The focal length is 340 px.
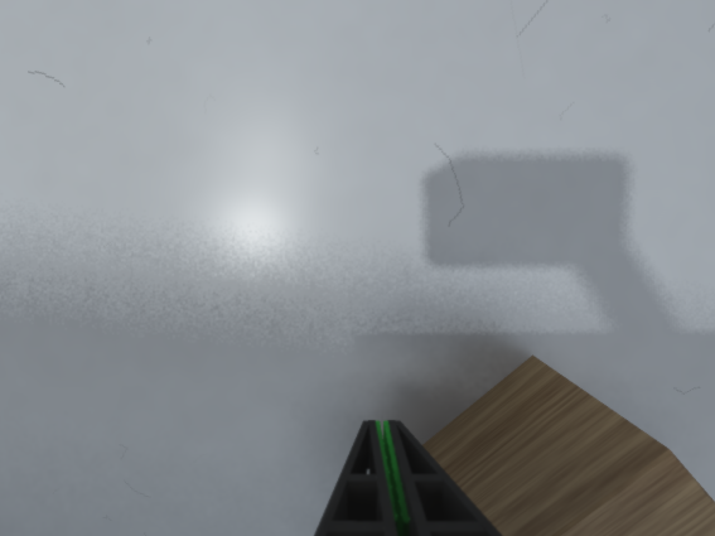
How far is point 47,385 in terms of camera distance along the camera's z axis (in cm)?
14.5

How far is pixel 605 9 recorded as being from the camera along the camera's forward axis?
0.14 meters

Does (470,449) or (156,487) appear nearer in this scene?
(470,449)

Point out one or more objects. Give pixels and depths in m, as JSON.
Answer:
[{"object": "block", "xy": [584, 487], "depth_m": 0.093}]

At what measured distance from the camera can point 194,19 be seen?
131mm

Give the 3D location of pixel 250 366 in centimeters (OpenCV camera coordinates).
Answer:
(-4.8, 4.3, 14.8)

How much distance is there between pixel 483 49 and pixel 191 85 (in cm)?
11.3

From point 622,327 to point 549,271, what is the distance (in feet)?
0.13

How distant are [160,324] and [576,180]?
183 mm

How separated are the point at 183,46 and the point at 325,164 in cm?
7.0

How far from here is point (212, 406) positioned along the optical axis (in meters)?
0.15

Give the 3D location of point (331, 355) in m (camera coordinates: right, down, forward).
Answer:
(-0.012, 0.038, 0.148)

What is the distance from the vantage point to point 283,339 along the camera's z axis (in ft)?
0.48

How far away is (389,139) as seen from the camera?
5.45 inches

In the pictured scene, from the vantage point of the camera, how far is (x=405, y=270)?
0.475 feet

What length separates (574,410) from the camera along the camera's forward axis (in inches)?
4.51
